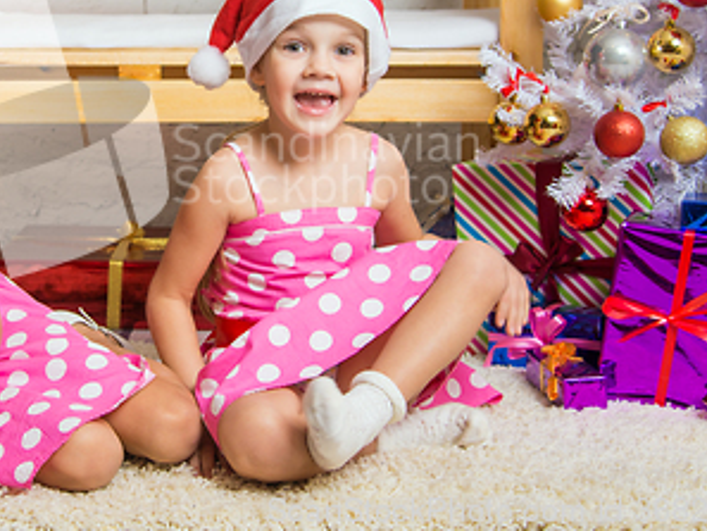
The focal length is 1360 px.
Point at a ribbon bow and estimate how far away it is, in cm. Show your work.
Position in the image: (539, 334)
Edges: (491, 341), (596, 341)
Size in pixels = 596 - 491 = 105 px
Actual size: about 16.2 cm
Depth = focal length * actual size / size in pixels = 1360 * 16.2 / 105 = 209.8 cm
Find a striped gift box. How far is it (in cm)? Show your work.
Position in the image: (517, 225)
Edges: (455, 201), (615, 244)
Size in pixels = sqrt((615 - 455)^2 + (244 - 201)^2) = 166 px
Actual size: about 27.9 cm
Depth = focal length * actual size / size in pixels = 1360 * 27.9 / 166 = 228.6 cm
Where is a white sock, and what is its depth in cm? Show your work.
Position in the image: (436, 429)
Edges: (377, 439), (486, 422)
Size in pixels = sqrt((486 - 377)^2 + (439 - 422)^2) = 110 px
Actual size: about 15.2 cm
Depth = focal length * actual size / size in pixels = 1360 * 15.2 / 110 = 187.9 cm
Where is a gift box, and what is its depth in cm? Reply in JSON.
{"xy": [101, 282], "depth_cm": 241.3}
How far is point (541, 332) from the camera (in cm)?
210.0
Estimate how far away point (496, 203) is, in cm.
229.9
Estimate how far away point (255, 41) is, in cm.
192.4
